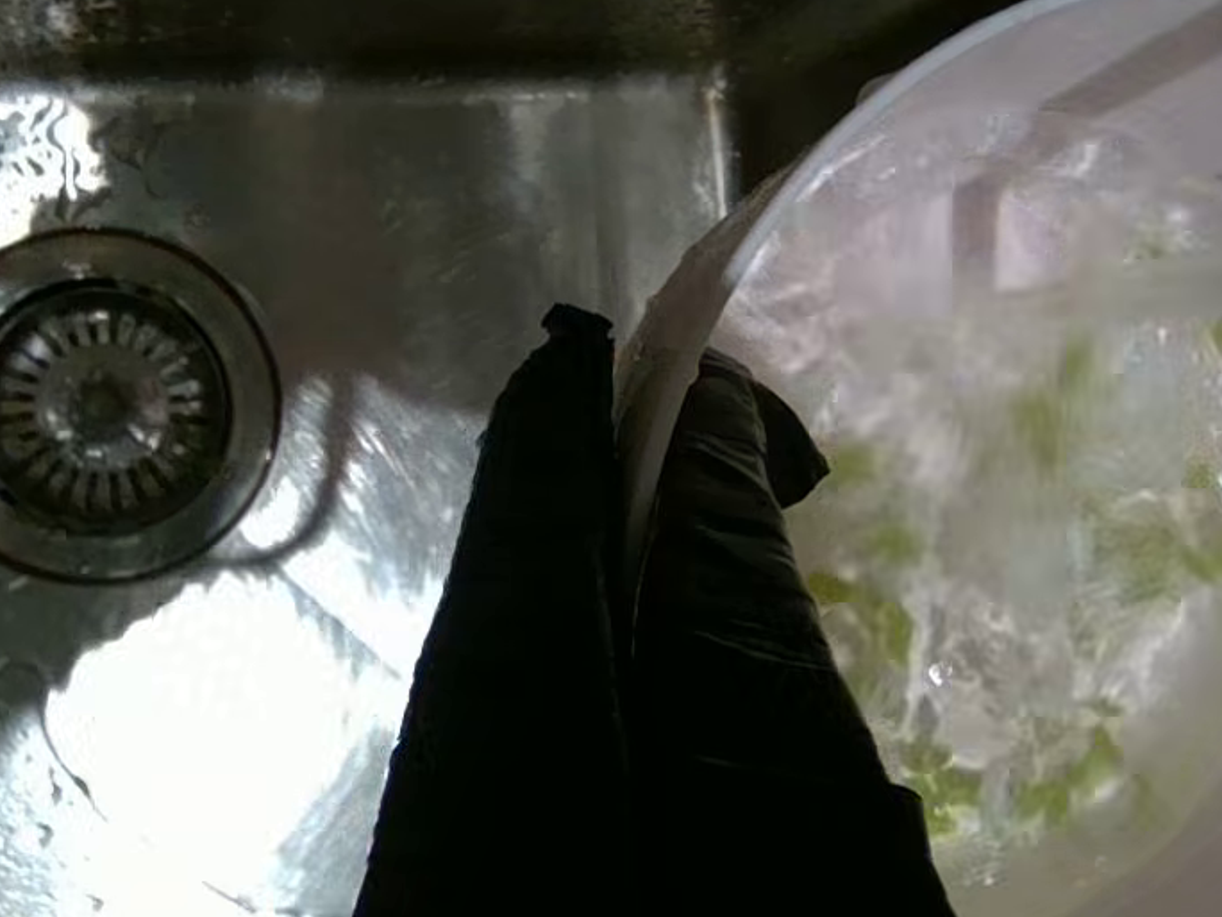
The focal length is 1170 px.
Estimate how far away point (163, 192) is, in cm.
37.5
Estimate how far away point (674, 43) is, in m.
0.387
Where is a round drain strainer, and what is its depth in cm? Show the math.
Position in the image: (93, 394)
Endpoints: (92, 231), (92, 580)
Span in pixels = 580 - 231 = 349 px
Real span ≈ 11.2 cm
Distance from the camera = focal length · real span / span in pixels = 1170 · 11.2 / 349 = 37.5 cm
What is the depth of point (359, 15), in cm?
34.1
